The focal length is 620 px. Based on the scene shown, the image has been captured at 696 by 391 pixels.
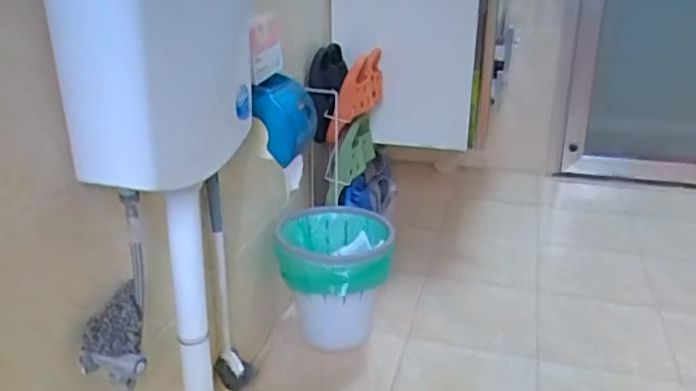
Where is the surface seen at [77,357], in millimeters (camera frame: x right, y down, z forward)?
(-353, 211, 815)

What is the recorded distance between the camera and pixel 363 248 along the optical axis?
145.2 cm

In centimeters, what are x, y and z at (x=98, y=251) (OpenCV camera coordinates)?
(-32.3, 7.3, 80.6)

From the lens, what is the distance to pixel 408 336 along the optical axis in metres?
1.461

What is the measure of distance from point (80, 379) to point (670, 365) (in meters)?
1.251

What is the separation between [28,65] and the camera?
0.660m

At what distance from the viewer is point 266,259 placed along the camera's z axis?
4.724 feet

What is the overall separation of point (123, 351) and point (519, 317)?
42.51 inches

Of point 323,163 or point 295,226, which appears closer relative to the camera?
point 295,226

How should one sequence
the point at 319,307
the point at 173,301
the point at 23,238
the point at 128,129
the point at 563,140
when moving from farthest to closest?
the point at 563,140
the point at 319,307
the point at 173,301
the point at 128,129
the point at 23,238

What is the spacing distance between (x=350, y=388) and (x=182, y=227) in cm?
63.2

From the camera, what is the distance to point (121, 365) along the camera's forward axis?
2.678ft

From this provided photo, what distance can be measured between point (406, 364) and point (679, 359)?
65.6cm

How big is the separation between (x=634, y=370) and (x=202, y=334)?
98.2cm

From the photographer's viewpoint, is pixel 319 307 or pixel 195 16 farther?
pixel 319 307

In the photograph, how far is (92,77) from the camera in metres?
0.766

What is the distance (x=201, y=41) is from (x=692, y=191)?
183.3 cm

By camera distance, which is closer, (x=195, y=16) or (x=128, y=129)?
(x=128, y=129)

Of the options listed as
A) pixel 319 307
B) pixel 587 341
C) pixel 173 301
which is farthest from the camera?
pixel 587 341

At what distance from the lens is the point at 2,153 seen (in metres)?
0.657

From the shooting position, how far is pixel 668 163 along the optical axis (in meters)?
2.366

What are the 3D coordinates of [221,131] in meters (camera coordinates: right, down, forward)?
(-0.283, -0.144, 1.392)

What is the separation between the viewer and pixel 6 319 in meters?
0.693
